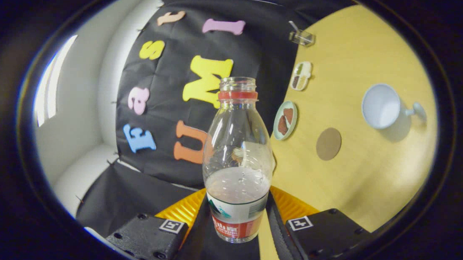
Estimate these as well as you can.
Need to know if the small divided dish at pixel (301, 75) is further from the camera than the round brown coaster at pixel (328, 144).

Yes.

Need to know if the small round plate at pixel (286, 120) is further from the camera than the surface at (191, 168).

No.

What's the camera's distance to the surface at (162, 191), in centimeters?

Around 86.2 cm.

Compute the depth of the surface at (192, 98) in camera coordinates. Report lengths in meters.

Around 0.836 m.

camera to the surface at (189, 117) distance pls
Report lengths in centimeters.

Around 86.2 cm.

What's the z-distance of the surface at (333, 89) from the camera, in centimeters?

Around 32.7 cm.

